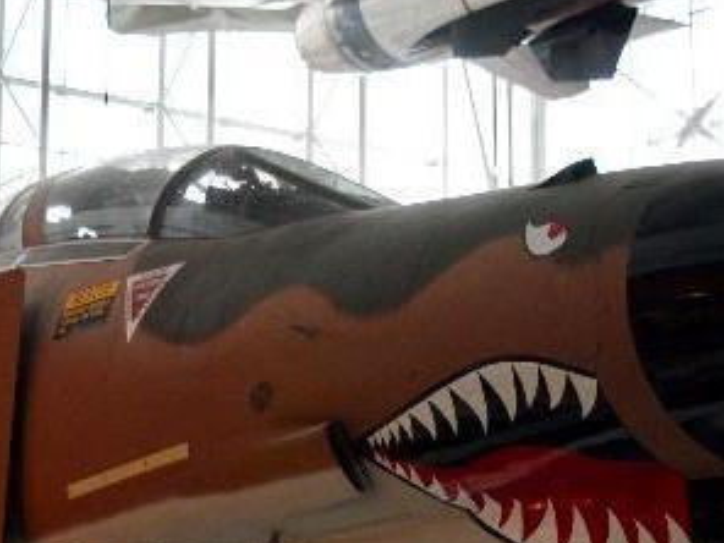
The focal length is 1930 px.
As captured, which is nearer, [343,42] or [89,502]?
[89,502]

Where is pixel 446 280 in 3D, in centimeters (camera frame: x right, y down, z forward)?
(16, 2, 372)

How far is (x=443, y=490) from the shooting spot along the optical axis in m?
3.68

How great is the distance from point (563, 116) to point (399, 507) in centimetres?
2239

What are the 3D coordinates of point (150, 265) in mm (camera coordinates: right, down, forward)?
(-511, -15, 4671)

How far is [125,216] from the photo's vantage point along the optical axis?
4.93 metres

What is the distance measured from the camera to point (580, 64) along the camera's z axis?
14.4 meters

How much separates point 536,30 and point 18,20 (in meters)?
11.2

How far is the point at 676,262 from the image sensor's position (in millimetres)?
3301

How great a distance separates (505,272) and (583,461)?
1.27 ft

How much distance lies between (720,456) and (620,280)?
355 mm

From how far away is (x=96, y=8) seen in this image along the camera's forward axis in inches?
967

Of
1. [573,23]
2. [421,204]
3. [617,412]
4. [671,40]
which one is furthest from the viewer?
[671,40]

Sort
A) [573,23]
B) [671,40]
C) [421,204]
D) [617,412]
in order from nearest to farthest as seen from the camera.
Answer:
[617,412] < [421,204] < [573,23] < [671,40]

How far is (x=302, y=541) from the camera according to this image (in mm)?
4244

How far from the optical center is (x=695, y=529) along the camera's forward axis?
3.42 meters

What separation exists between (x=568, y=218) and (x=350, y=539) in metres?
1.03

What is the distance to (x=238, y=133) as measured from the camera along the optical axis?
25440 millimetres

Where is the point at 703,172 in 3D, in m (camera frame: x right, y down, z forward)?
(0.61, -0.18, 3.45)

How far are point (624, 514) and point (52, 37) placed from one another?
69.4ft

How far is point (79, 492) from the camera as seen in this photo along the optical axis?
4403mm

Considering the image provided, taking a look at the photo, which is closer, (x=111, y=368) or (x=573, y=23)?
(x=111, y=368)
